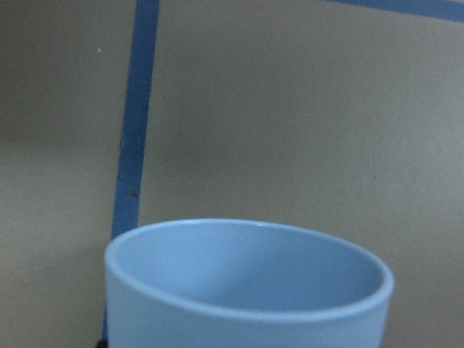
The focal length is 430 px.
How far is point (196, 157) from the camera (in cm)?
18.7
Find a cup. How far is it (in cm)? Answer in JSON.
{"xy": [244, 326], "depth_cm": 11.0}
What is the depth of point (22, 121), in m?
0.180
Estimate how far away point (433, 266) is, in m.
0.195
